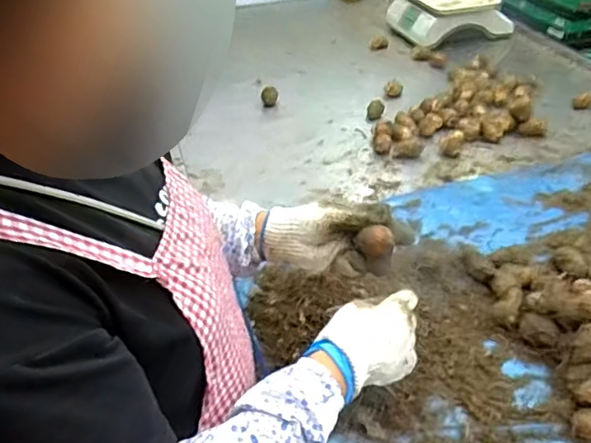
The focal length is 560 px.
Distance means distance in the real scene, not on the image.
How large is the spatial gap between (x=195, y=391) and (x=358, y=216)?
26.2cm

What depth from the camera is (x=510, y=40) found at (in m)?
1.55

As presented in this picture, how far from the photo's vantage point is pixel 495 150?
43.96 inches

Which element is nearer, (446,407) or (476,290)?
(446,407)

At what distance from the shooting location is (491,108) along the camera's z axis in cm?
122.7

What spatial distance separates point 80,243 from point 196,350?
0.13m

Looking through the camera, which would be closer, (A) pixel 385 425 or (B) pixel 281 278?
(A) pixel 385 425

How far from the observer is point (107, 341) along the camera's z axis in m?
0.38

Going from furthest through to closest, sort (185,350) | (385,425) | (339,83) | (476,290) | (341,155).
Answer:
(339,83), (341,155), (476,290), (385,425), (185,350)

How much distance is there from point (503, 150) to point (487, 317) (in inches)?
18.21

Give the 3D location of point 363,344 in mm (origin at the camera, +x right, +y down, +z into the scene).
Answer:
(66, 119, 548)

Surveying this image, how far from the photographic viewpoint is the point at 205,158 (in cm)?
114.6

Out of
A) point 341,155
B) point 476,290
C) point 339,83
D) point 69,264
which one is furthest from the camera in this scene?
point 339,83

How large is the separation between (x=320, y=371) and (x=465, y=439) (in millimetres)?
237

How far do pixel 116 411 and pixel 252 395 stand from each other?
0.528ft

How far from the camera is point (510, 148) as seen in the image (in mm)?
1132

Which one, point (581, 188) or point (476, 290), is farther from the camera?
point (581, 188)

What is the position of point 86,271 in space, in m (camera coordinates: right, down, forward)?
(-0.137, 0.033, 0.369)

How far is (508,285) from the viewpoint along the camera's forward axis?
31.08 inches

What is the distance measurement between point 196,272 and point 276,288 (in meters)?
0.37

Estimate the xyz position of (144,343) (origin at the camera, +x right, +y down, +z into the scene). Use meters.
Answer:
(-0.110, 0.089, 0.412)

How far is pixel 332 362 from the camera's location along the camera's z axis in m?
0.53

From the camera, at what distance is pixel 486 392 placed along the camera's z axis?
68.6 cm
